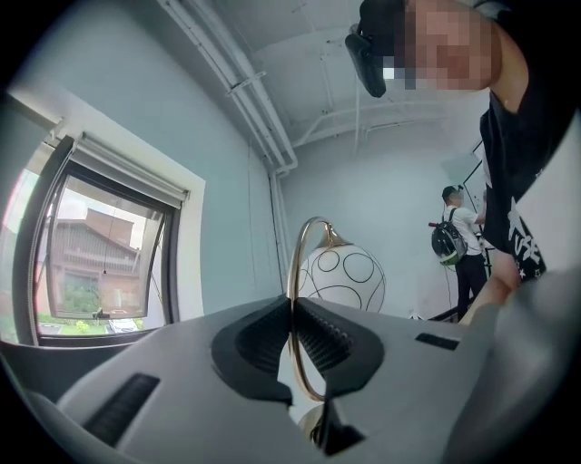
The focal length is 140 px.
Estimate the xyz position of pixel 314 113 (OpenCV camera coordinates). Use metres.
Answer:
(0.388, -1.847, 1.730)

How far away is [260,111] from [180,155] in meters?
1.297

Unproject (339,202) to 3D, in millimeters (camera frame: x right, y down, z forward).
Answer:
(720, -421, 1873)

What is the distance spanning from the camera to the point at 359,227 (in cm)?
173.6

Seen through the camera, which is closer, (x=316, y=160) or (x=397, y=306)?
(x=397, y=306)

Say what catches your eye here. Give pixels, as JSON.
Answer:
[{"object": "backpack", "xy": [458, 240]}]

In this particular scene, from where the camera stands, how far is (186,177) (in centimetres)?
65.2

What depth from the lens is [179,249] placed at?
65.8 centimetres

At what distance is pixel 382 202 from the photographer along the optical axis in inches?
66.64

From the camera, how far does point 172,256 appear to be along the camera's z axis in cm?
63.9

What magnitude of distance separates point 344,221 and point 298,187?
89.0cm

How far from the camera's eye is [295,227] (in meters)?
1.980

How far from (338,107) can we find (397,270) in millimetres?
2521

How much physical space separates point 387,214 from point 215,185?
2.008 meters

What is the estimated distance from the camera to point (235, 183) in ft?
3.429

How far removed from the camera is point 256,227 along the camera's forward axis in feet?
4.001

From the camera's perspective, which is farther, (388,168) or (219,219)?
(388,168)

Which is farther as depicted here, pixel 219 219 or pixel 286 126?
pixel 286 126
